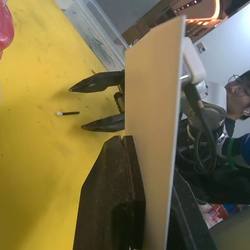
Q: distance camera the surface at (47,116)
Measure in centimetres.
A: Close to 20.9 cm.
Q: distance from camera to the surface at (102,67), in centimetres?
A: The camera is 47.7 cm from the surface at (102,67).
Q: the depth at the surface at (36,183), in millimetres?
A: That's 155 mm.
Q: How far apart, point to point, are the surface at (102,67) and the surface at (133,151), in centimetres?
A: Roughly 43.3 cm in a straight line.
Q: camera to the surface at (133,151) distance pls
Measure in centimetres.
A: The camera is 7.3 cm from the surface at (133,151).
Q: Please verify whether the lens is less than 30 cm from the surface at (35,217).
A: Yep
